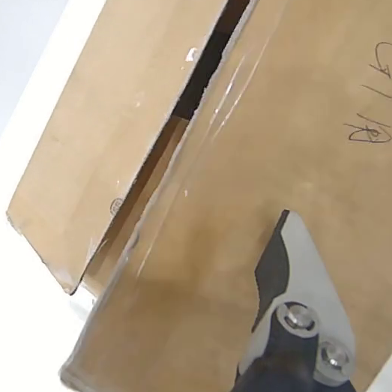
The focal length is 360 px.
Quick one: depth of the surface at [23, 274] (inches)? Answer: 17.8
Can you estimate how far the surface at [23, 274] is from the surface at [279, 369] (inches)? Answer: 17.8
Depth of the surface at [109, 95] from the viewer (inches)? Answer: 8.9
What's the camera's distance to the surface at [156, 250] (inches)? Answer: 5.6
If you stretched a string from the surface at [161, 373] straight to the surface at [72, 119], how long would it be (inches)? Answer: 7.1
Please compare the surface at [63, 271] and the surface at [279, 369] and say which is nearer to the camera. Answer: surface at [279, 369]
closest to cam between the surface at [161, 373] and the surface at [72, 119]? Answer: surface at [161, 373]
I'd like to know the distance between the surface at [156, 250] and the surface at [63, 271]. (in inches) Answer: 3.8
